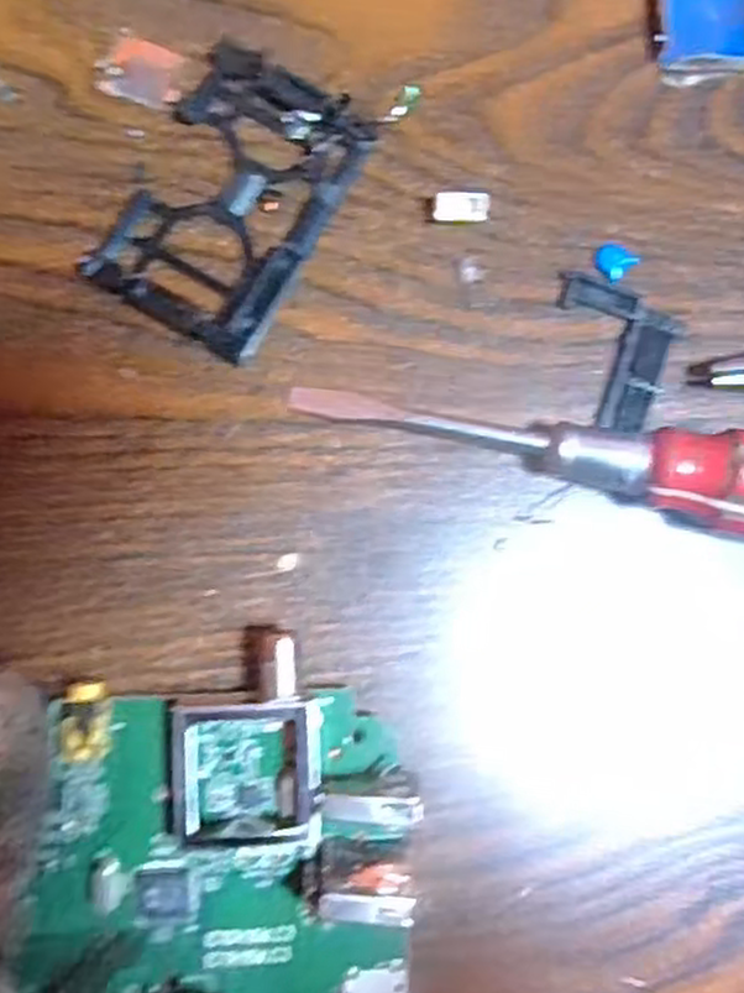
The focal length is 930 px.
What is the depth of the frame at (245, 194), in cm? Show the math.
Opposite edges: (302, 76), (159, 324)
True size ≈ 6.3 cm
Size in the image = √((302 - 159)² + (324 - 76)²) = 286 px
Distance = focal length × true size / size in the image = 930 × 6.3 / 286 = 20.5 cm
